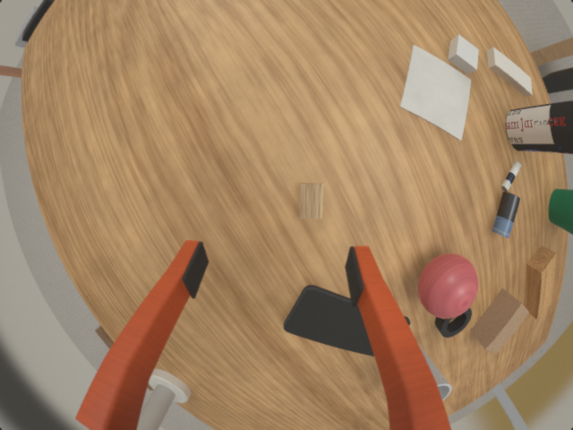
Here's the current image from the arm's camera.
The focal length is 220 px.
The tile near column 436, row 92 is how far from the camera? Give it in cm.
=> 16.3 centimetres
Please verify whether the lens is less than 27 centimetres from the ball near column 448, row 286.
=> yes
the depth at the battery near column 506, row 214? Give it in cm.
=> 16.3 centimetres
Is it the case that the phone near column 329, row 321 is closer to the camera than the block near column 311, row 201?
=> no
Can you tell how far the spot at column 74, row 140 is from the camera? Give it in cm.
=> 20.8 centimetres
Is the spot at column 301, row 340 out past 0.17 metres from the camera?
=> yes
